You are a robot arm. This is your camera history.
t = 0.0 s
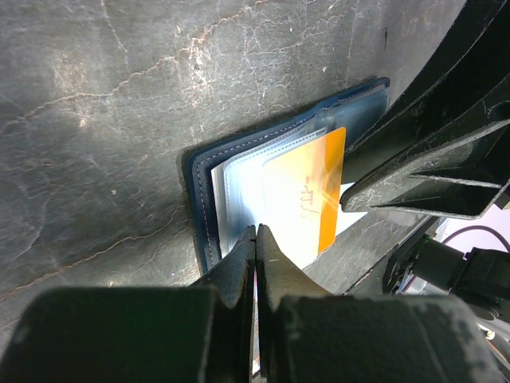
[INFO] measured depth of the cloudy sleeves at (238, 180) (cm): 13
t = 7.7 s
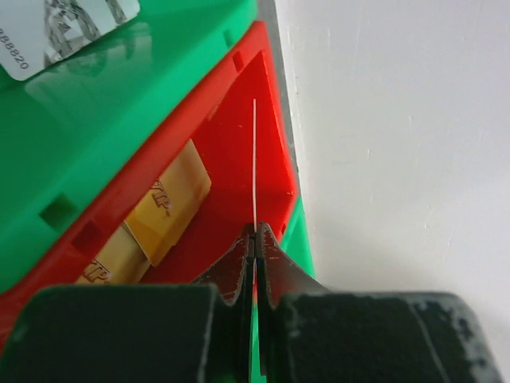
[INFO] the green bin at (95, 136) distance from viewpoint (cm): 7
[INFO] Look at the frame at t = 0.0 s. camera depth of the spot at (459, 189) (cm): 18
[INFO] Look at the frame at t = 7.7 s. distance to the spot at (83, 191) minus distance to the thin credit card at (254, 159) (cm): -13
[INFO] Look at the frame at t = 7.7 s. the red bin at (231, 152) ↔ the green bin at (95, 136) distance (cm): 13
